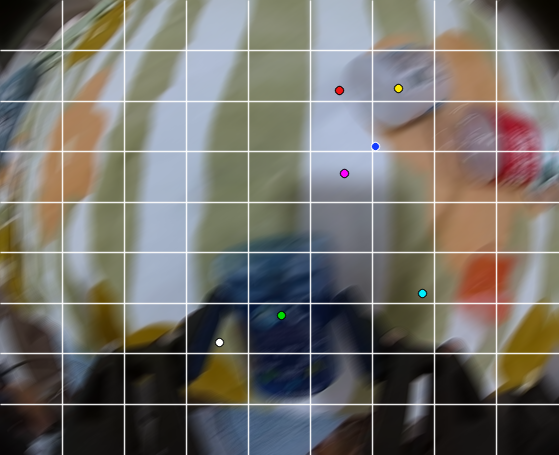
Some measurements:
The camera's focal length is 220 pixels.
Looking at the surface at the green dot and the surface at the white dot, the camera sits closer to the surface at the green dot.
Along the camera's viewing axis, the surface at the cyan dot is 4.8 in out.
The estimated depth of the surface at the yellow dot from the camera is 3.5 in.
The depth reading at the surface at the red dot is 4.7 in.
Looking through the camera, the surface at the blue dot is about 4.8 in away.
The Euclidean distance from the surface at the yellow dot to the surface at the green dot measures 5.5 in.
